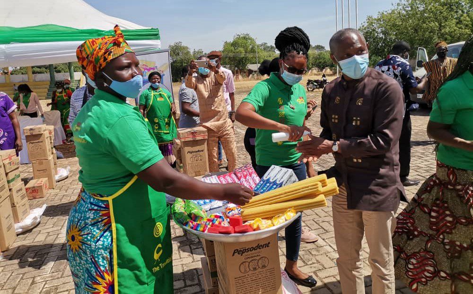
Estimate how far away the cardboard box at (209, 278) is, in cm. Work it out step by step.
Endpoints: (207, 257), (211, 293)
Actual span ≈ 28.7 cm
Span in pixels = sqrt((211 - 207)^2 + (293 - 257)^2) = 36 px
Focal length ≈ 330 px
Distance = focal length * actual span / span in pixels = 330 * 28.7 / 36 = 263.1 cm
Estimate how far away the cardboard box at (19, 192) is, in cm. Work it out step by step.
Endpoints: (23, 181), (12, 206)
Actual span ≈ 39.5 cm
Span in pixels = sqrt((23 - 12)^2 + (206 - 181)^2) = 27 px
Distance = focal length * actual span / span in pixels = 330 * 39.5 / 27 = 482.8 cm
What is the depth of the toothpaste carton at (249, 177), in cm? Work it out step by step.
Endpoints: (243, 167), (255, 186)
Actual span ≈ 16.6 cm
Span in pixels = sqrt((255 - 243)^2 + (186 - 167)^2) = 22 px
Distance = focal length * actual span / span in pixels = 330 * 16.6 / 22 = 249.0 cm
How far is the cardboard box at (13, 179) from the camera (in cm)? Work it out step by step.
Endpoints: (11, 170), (16, 185)
Actual span ≈ 22.2 cm
Span in pixels = sqrt((16 - 11)^2 + (185 - 170)^2) = 16 px
Distance = focal length * actual span / span in pixels = 330 * 22.2 / 16 = 457.9 cm
